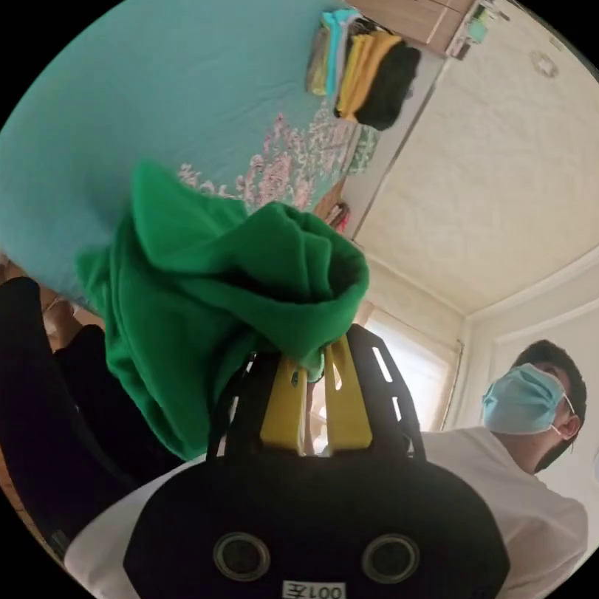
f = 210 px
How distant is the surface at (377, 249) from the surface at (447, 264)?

Approximately 0.89 m

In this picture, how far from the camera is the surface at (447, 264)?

Approximately 2.04 m

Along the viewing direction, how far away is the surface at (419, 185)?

Approximately 1.52 m

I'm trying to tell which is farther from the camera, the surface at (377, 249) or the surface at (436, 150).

The surface at (377, 249)

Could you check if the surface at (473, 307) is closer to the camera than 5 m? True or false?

True

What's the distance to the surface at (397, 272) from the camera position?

Approximately 2.57 m

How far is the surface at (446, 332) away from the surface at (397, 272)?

Approximately 1.09 m

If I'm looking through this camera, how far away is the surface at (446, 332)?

Approximately 2.40 m

